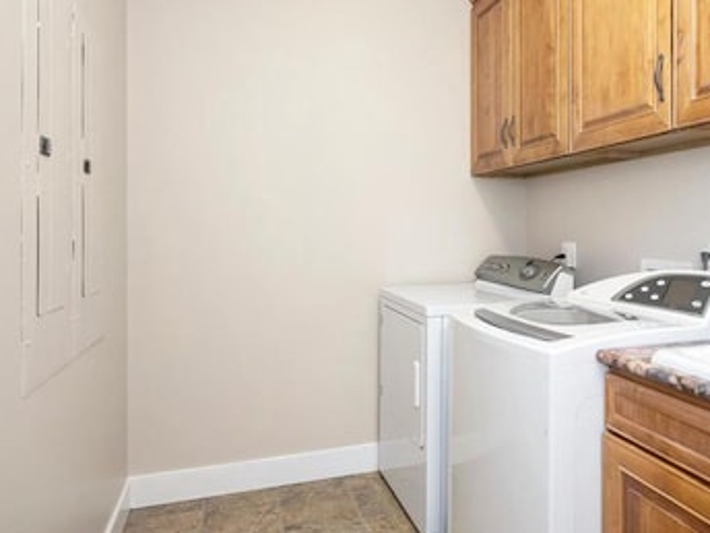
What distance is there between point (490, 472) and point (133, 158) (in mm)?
1930

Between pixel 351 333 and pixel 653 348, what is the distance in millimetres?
1608

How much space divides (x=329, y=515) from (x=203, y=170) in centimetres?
160

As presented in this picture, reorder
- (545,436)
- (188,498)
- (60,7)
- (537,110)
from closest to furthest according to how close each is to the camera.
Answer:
1. (545,436)
2. (60,7)
3. (537,110)
4. (188,498)

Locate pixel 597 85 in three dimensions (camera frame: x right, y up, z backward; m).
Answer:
(0.82, 0.61, -1.66)

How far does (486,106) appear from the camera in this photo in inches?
99.1

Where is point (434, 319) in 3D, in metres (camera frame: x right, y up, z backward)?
(0.31, -0.20, -2.00)

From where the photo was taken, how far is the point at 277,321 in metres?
2.61

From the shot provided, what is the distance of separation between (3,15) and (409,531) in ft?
6.80

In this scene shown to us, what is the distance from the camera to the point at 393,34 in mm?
2619

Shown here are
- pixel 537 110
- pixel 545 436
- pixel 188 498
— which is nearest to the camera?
pixel 545 436

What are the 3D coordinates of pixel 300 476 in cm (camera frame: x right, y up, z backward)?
(-24, -99, -264)

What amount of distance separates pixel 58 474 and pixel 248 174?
1.42 meters

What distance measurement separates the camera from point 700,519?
1.01 metres

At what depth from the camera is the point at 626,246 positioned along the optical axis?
2020 mm

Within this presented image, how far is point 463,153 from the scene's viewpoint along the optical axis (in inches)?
108

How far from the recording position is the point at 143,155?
244 centimetres

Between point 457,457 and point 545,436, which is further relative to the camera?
point 457,457

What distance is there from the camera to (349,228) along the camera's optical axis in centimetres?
265

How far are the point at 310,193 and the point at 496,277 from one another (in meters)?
0.97

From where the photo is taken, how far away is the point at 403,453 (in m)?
2.30

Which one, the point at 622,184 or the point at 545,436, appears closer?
the point at 545,436

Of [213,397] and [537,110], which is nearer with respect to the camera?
[537,110]
